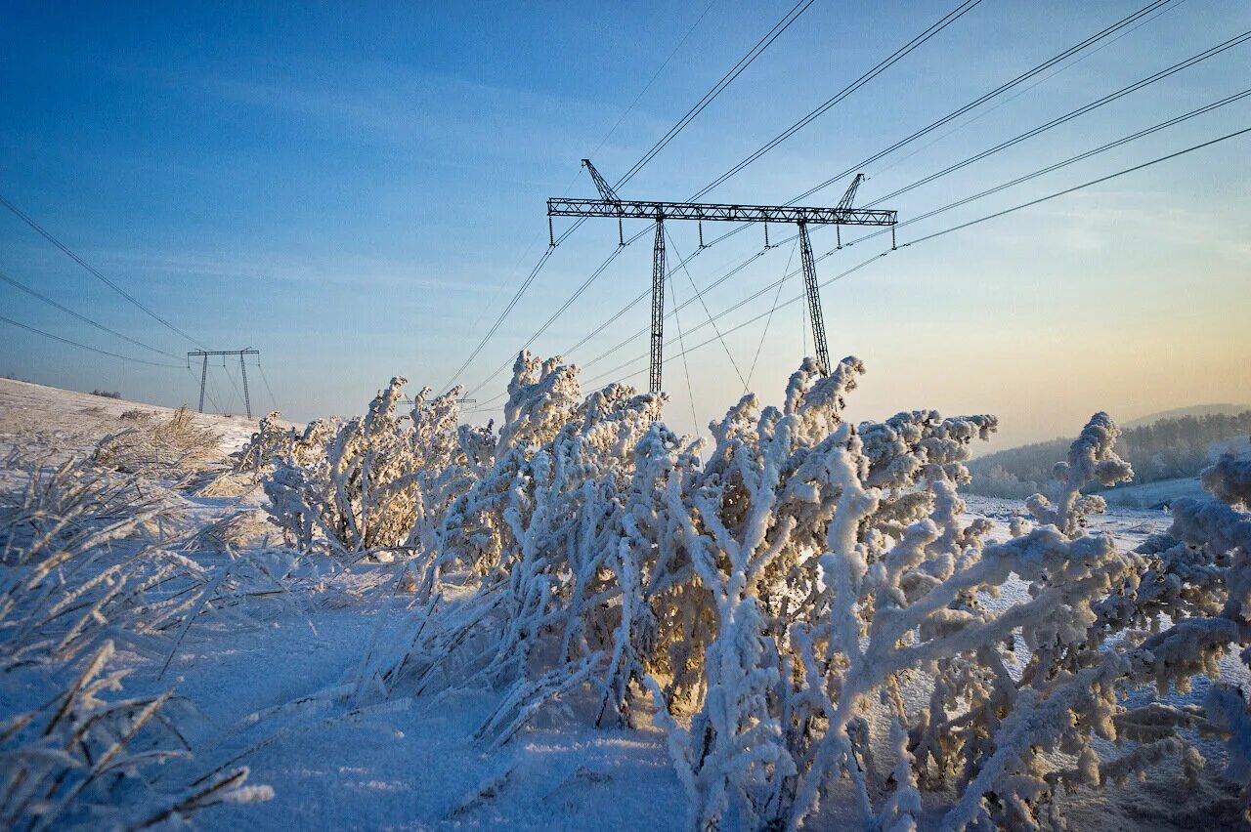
Q1. The surface at (1139,591) and the frost-covered bush at (371,475): distance?
[A] 437 cm [B] 289 cm
A1. [B]

Q2. Can you tell how much farther the camera is from the frost-covered bush at (371,475) than from the surface at (1237,474)?
[A] 41 cm [B] 88 cm [C] 192 cm
A2. [C]

Q3. Which is closest to the camera between the surface at (350,493) and the surface at (1233,631)?
[A] the surface at (350,493) [B] the surface at (1233,631)
A3. [B]

Q4. Please estimate how far the surface at (350,493) lies from the surface at (1233,631).
[A] 135 cm [B] 88 cm [C] 206 cm [D] 314 cm
A4. [D]

Q5. Where along the depth axis is the surface at (1139,591), counting from the camera?
[A] 1399 cm [B] 314 cm [C] 149 cm [D] 663 cm
A5. [C]

